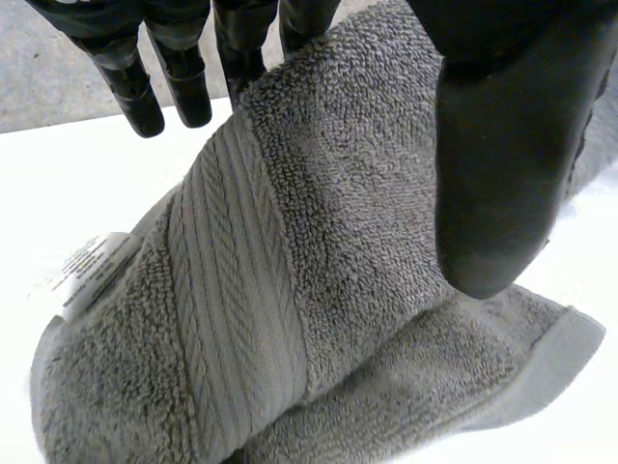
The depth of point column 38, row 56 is 556 mm.
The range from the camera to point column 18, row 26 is 531 mm.
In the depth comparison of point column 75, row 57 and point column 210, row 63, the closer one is point column 75, row 57.
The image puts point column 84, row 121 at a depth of 606 mm.
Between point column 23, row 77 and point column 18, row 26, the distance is 68 mm.
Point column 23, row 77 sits 558 mm from the camera.
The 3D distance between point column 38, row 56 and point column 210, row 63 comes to 258 mm.
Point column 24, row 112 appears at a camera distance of 577 mm.
